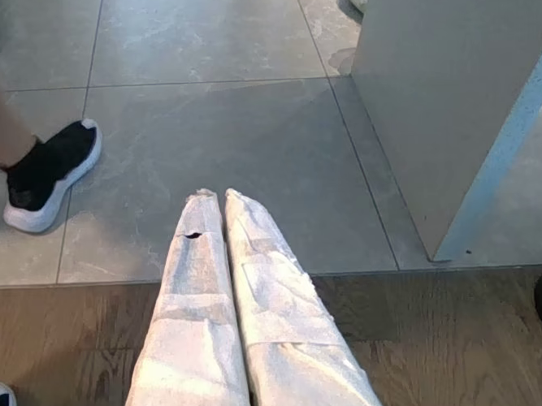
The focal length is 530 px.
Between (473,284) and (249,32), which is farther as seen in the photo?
(249,32)

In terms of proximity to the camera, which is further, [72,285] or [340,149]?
[340,149]

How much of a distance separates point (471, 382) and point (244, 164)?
1.974ft

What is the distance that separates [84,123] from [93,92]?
0.249 metres

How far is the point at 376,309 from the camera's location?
94.5 cm

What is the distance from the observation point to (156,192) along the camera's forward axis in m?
1.089

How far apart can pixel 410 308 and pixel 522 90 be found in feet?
1.272

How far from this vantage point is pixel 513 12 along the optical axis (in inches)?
30.56

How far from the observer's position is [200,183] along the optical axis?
109.0 cm

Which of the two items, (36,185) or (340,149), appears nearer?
(36,185)

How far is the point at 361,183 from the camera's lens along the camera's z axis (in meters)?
1.166

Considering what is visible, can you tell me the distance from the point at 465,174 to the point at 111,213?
0.637m

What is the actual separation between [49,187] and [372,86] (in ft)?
2.535

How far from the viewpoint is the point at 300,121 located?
130.0 cm

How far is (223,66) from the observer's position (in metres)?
1.443

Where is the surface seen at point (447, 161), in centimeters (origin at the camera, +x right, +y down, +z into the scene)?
(28.6, -6.6, 95.8)

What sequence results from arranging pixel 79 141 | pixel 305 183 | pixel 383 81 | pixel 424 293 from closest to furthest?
pixel 424 293 < pixel 79 141 < pixel 305 183 < pixel 383 81

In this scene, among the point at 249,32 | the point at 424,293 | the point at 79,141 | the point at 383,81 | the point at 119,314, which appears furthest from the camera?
the point at 249,32

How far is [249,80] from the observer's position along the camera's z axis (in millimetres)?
1402

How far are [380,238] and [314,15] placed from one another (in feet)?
2.907

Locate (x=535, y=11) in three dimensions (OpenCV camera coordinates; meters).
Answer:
(0.317, -0.233, 0.734)

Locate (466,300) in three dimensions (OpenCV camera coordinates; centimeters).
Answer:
(33.0, 17.2, 98.0)

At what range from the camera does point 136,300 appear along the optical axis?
897mm
